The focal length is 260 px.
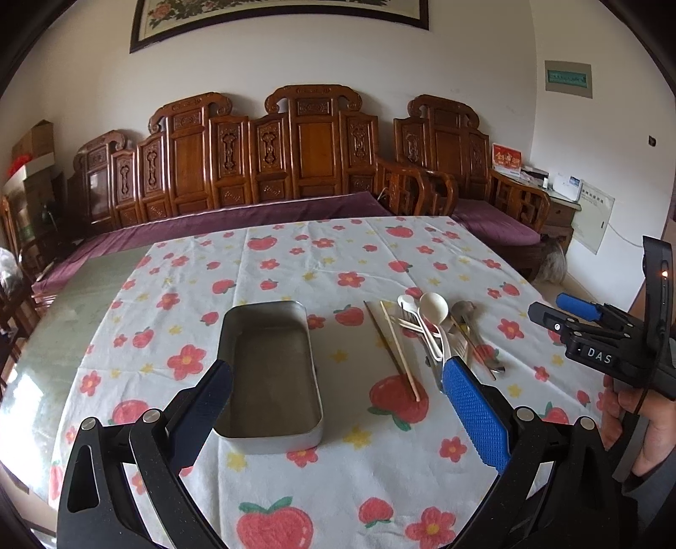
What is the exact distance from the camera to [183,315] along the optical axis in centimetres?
42.9

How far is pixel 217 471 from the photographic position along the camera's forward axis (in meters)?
0.22

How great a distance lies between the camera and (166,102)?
0.95 metres

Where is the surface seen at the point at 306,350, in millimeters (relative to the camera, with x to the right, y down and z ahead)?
(-46, 93, 374)

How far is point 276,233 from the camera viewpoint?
70.4cm

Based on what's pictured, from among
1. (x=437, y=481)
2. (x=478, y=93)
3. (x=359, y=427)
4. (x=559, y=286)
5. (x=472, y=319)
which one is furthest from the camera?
(x=559, y=286)

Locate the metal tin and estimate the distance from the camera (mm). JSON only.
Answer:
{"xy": [270, 371], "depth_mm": 342}

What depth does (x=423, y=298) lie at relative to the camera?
1.467 feet

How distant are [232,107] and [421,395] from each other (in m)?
1.51

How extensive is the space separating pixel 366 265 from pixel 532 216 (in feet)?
4.03

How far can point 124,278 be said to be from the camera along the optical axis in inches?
20.75

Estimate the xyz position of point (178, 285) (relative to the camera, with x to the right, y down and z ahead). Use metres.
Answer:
(-0.353, -0.004, 0.503)

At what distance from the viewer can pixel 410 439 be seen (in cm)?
26.3

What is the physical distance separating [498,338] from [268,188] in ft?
4.16

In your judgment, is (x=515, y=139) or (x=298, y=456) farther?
(x=515, y=139)

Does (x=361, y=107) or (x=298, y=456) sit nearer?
(x=298, y=456)

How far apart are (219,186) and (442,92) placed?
1.45 m

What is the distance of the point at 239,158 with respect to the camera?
1.19 metres
